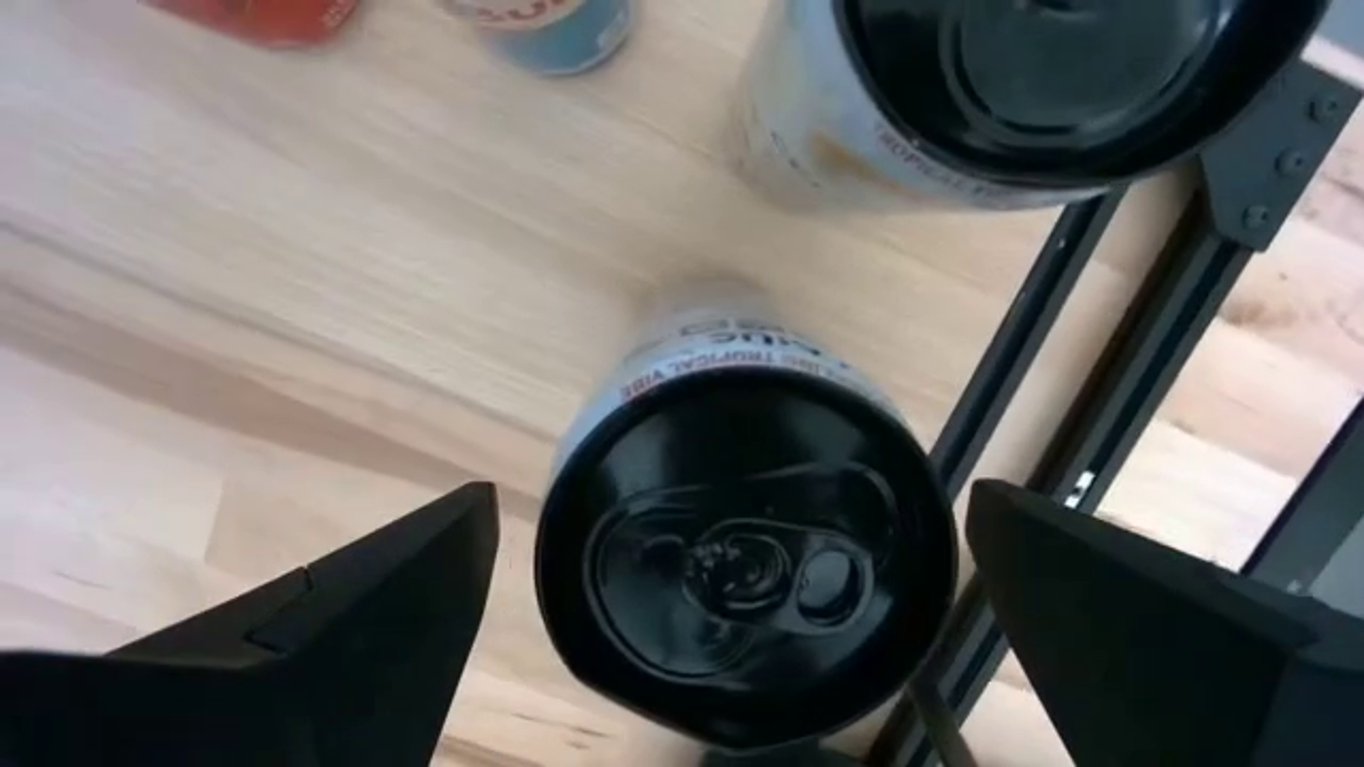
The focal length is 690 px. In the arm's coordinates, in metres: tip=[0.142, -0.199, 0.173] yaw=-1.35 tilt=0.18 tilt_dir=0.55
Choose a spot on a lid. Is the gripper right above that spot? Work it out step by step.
Lid: pixel (747, 546)
Going straight down, the gripper lands at: (744, 502)
Error right in the image ≈ 0.001 m
Error up in the image ≈ -0.004 m
Image right, in the arm's axes = (cos(yaw), sin(yaw)) = (cos(-1.35), sin(-1.35)) = (0.219, -0.976)
Image up, in the arm's axes = (-sin(yaw), cos(yaw)) = (0.976, 0.219)
Move = error right · image right + error up · image up = 0.001 · (0.219, -0.976) + (-0.004) · (0.976, 0.219) = (-0.004, -0.002) m
Target = tip + move = (0.142, -0.199) + (-0.004, -0.002) = (0.138, -0.201) m
Distance to move = √((-0.004)² + (-0.002)²) = 0.004 m
Lined up (within 0.02 m)? 0.004 < 0.02, so yes
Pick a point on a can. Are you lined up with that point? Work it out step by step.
Can: pixel (557, 35)
Going straight down, the gripper lands at: (744, 502)
Error right in the image ≈ -0.045 m
Error up in the image ≈ 0.092 m
Image right, in the arm's axes = (cos(yaw), sin(yaw)) = (cos(-1.35), sin(-1.35)) = (0.219, -0.976)
Image up, in the arm's axes = (-sin(yaw), cos(yaw)) = (0.976, 0.219)
Move = error right · image right + error up · image up = -0.045 · (0.219, -0.976) + 0.092 · (0.976, 0.219) = (0.080, 0.064) m
Target = tip + move = (0.142, -0.199) + (0.080, 0.064) = (0.222, -0.135) m
Distance to move = √(0.080² + 0.064²) = 0.102 m
Lined up (within 0.02 m)? 0.102 ≥ 0.02, so no
